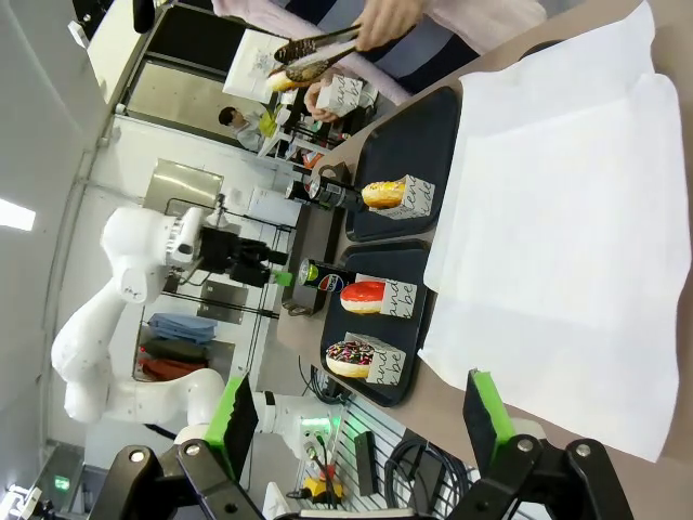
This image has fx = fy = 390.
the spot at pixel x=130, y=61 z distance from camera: 3585 mm.
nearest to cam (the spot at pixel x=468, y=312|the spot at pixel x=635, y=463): The spot at pixel x=635, y=463.
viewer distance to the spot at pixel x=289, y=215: 4075 mm.
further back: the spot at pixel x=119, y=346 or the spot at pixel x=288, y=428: The spot at pixel x=119, y=346.
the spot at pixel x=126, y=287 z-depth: 606 mm.
